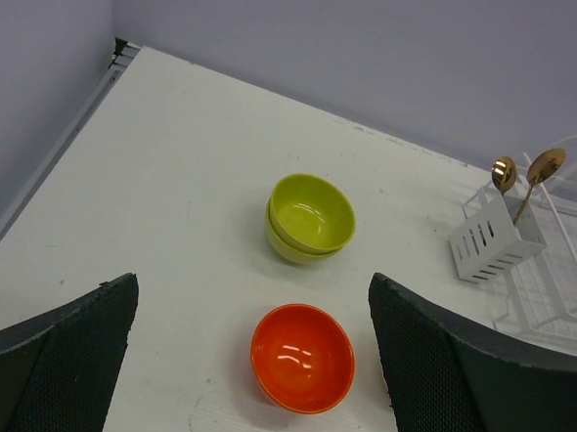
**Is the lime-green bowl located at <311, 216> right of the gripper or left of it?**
right

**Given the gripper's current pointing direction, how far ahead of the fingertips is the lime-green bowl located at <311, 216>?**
11.4 inches

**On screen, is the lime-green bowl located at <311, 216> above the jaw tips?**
yes

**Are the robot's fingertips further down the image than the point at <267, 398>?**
no

